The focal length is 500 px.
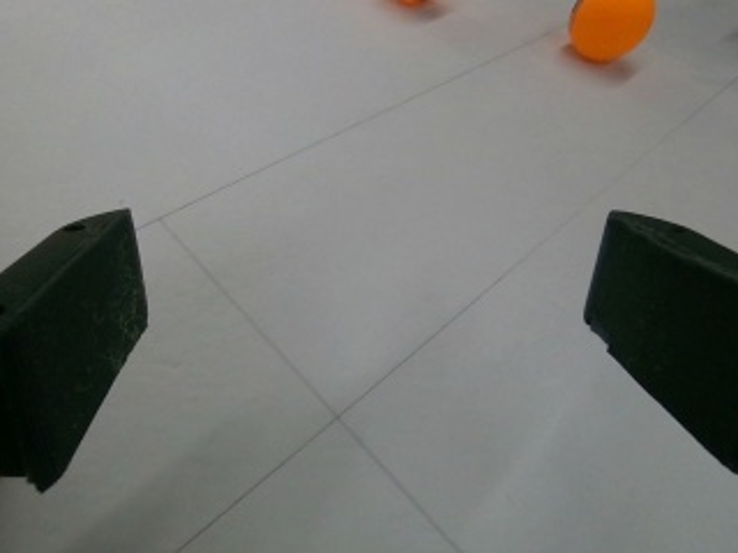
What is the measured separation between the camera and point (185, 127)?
0.652ft

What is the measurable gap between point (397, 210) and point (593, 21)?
16.8 cm

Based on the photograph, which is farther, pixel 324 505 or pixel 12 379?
pixel 324 505

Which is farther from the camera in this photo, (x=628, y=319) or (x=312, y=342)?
(x=312, y=342)

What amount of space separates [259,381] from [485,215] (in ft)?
0.355

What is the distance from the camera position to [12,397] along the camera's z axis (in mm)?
59

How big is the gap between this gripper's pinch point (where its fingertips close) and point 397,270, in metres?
0.064

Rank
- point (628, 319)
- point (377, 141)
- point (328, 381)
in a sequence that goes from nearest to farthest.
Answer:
point (628, 319) < point (328, 381) < point (377, 141)

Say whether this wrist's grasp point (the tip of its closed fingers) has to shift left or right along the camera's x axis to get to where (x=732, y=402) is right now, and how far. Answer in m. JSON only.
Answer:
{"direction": "right", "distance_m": 0.052}

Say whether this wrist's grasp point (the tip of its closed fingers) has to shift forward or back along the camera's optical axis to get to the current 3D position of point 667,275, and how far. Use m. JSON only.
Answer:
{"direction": "back", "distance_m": 0.027}

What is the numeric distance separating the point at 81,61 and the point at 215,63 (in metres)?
0.060

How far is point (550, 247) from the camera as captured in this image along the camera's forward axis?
0.190 metres

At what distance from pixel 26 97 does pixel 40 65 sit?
2.5cm

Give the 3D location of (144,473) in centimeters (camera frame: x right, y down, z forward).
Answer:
(-5.5, 4.8, 11.7)

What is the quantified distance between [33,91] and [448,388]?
20.4 centimetres

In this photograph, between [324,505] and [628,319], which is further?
[324,505]

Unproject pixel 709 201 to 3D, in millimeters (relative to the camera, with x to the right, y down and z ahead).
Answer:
(145, -32, 223)

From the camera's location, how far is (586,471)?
0.138 metres

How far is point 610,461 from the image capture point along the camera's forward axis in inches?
5.56

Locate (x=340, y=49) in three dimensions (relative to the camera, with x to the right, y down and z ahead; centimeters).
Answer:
(-1.5, -11.6, 25.5)

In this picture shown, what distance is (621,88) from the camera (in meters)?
0.274

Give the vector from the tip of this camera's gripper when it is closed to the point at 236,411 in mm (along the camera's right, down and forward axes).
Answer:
(-33, 41, 23)

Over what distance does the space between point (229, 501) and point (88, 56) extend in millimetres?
209

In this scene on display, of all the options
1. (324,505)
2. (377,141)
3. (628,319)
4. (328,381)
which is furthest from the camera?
(377,141)

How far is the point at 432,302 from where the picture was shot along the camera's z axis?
165 mm

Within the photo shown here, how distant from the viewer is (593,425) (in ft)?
0.483

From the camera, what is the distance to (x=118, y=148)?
0.607ft
